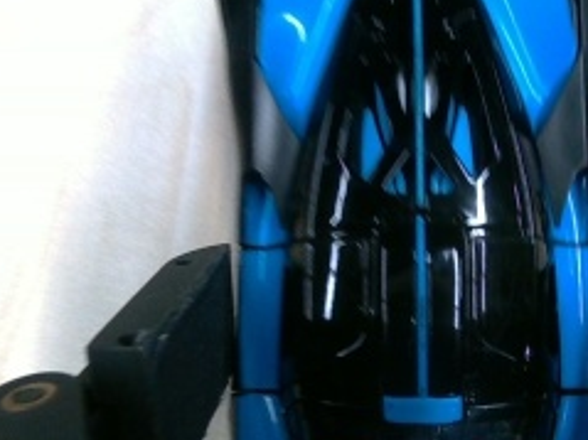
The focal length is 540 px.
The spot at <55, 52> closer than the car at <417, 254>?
no
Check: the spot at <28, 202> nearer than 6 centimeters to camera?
no
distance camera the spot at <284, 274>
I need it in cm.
roughly 8.1 centimeters
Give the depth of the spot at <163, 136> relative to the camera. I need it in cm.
roughly 12.5 centimeters
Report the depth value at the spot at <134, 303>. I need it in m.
roughly 0.075 meters
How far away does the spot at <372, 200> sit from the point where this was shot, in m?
roughly 0.076 meters
